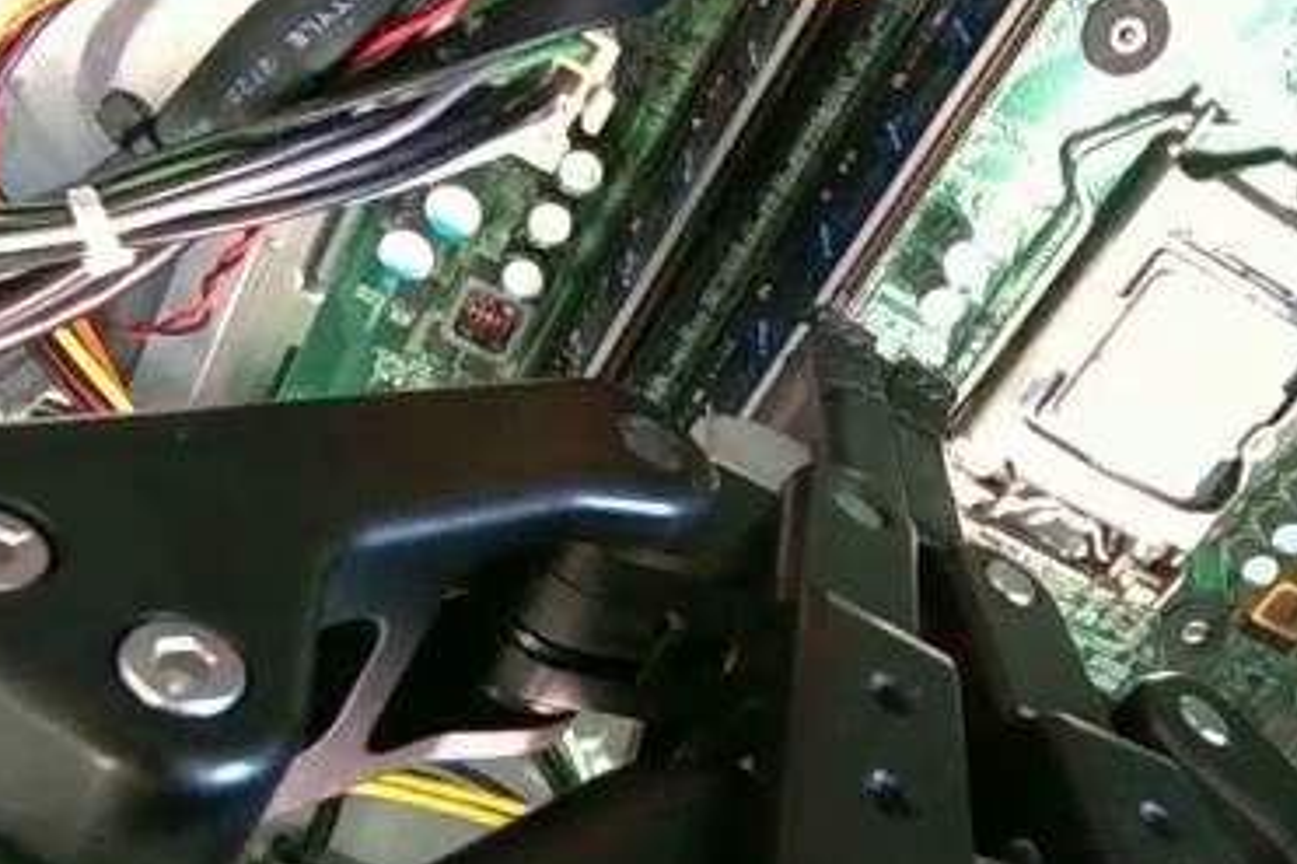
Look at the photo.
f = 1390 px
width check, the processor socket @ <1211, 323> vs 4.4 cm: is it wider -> Yes.
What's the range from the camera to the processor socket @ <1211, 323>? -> Approximately 20.6 cm.
